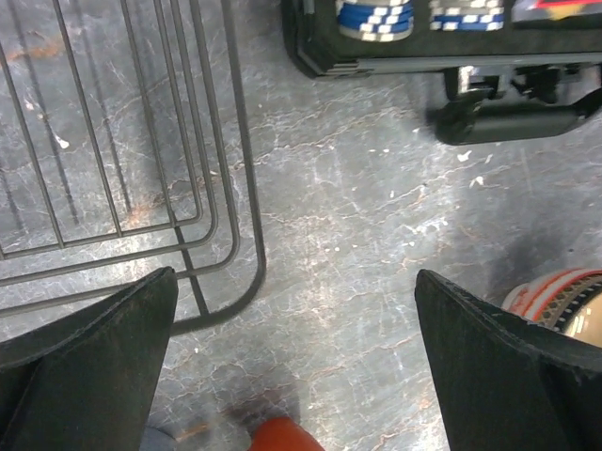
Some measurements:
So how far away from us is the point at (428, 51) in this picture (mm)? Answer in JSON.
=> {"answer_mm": 212}
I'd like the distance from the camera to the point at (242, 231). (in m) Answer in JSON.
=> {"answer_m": 0.271}
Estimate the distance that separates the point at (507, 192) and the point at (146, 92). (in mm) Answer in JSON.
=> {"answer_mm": 274}
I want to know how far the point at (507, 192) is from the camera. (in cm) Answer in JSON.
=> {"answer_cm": 32.2}
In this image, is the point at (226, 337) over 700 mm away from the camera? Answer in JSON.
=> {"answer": false}
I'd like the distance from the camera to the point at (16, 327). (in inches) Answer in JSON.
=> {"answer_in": 9.7}
